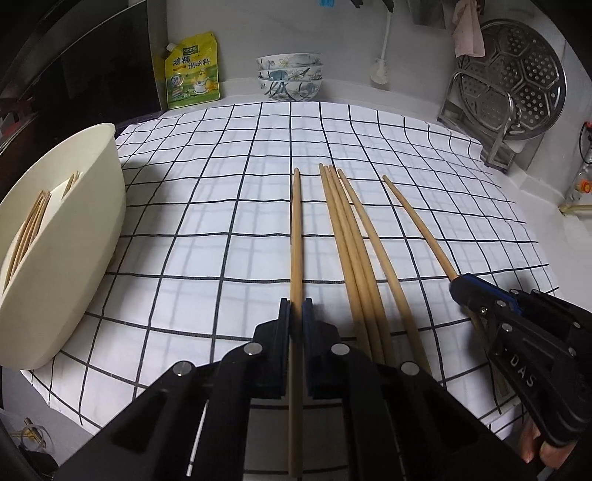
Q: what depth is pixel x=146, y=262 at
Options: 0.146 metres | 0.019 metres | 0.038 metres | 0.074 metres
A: 0.146 metres
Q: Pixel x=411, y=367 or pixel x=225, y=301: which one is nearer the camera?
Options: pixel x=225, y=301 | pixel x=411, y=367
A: pixel x=411, y=367
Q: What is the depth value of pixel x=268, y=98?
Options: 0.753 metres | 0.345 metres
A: 0.345 metres
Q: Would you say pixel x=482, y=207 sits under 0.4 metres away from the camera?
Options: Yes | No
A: Yes
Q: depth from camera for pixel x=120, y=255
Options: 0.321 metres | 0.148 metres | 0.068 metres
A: 0.148 metres
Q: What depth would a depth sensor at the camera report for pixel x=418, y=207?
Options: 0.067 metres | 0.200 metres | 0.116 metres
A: 0.200 metres
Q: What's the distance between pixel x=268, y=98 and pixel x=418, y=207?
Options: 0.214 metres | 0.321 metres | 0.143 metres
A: 0.321 metres
